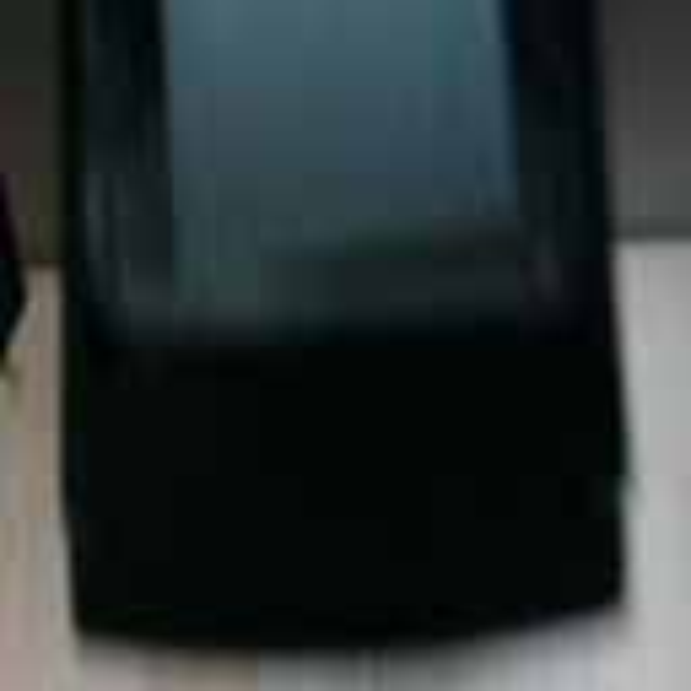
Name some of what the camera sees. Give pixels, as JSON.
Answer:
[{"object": "dark air fryer", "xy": [348, 353]}]

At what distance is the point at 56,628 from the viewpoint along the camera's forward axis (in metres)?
0.193

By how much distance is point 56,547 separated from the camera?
19.5 cm

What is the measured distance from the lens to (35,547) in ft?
0.638

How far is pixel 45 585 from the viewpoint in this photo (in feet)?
0.636

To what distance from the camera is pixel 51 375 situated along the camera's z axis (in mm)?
198

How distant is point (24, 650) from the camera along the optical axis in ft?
0.633

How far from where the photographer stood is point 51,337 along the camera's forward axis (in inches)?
7.83

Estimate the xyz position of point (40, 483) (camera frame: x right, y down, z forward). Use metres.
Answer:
(-0.089, 0.030, 0.196)

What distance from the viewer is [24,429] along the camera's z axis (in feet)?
0.645
